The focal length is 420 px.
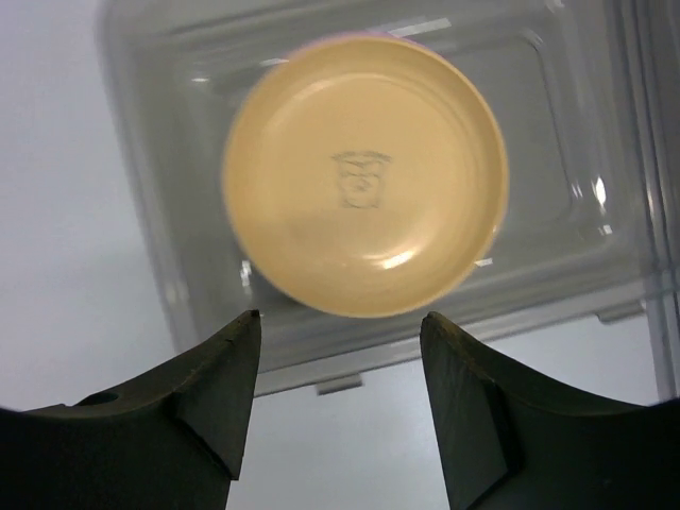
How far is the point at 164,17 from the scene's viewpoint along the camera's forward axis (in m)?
0.37

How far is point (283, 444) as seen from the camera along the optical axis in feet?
1.26

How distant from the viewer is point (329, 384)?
11.52 inches

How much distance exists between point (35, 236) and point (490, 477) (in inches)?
16.78

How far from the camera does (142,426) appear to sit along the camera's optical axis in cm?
6.2

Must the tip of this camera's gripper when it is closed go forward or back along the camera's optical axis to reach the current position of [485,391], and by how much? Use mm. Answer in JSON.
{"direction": "back", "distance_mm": 67}

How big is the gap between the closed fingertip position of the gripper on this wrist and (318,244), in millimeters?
156

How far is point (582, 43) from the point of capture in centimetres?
38.1

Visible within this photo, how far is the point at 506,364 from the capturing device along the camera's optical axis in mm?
94

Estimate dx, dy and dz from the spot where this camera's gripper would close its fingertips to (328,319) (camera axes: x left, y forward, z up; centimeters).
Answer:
(1.5, 23.3, -3.2)

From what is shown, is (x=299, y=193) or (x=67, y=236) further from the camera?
(x=67, y=236)

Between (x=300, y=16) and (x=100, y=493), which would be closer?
(x=100, y=493)

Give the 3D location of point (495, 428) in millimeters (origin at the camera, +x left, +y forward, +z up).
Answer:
(-27, 76, -31)

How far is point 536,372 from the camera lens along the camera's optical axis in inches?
3.47

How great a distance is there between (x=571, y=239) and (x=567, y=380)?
13.4cm

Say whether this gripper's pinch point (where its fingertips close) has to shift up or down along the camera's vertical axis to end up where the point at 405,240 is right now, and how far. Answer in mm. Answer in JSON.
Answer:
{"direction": "up", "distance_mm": 36}

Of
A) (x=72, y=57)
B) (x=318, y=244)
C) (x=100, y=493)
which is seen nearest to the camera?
(x=100, y=493)

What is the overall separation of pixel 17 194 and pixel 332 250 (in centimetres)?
29.5

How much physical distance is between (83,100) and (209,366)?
0.38 meters

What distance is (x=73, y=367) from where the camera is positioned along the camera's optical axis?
0.37 metres

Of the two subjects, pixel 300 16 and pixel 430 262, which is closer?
pixel 430 262

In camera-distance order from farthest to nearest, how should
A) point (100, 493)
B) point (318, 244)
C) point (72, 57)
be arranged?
point (72, 57) → point (318, 244) → point (100, 493)

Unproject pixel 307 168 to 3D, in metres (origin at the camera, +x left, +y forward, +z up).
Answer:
(0.029, 0.301, 0.066)

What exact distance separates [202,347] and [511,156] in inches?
13.96

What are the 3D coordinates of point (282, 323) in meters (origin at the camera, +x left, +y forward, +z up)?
(0.060, 0.381, -0.058)

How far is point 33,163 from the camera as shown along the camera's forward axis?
0.37 metres

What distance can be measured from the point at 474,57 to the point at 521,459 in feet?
1.28
